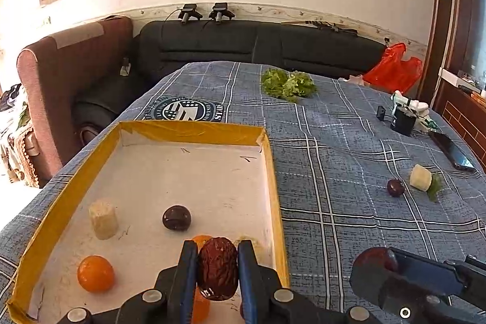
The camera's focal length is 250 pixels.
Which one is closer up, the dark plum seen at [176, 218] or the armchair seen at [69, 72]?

the dark plum

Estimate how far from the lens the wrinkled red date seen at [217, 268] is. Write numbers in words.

eleven centimetres

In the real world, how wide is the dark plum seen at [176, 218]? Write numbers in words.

three centimetres

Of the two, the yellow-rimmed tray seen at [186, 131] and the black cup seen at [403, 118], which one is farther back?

the black cup

